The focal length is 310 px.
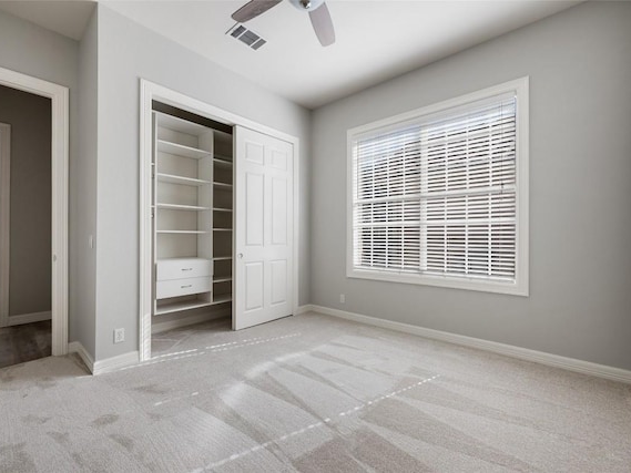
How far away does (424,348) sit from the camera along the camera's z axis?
310cm

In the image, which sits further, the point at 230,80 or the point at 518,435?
the point at 230,80

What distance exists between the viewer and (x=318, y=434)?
5.74ft

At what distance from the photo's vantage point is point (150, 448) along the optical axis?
1.65m

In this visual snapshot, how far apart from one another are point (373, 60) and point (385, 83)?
20.0 inches

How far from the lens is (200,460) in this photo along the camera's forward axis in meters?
1.55

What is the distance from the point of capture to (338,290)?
4365 mm

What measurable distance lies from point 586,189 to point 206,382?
132 inches

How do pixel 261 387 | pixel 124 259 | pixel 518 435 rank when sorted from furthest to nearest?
pixel 124 259 > pixel 261 387 > pixel 518 435

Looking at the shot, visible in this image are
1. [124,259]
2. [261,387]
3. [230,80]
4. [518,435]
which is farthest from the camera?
[230,80]

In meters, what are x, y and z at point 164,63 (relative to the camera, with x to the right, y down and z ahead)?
(-1.45, -1.68, 3.06)

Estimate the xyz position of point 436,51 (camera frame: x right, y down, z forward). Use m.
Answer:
(1.26, -1.92, 3.21)

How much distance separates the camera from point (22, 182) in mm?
4135

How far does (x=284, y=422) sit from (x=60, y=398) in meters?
1.58

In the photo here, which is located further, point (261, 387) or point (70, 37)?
point (70, 37)

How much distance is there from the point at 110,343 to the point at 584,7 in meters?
4.80

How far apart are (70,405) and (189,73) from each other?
9.98 feet

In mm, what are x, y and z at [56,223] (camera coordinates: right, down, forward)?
(-2430, -126, 2987)

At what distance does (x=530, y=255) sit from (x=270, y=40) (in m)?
3.17

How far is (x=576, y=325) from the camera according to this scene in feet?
8.32

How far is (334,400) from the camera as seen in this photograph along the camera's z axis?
212cm

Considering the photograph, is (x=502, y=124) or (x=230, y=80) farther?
(x=230, y=80)

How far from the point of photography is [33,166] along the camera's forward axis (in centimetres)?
420
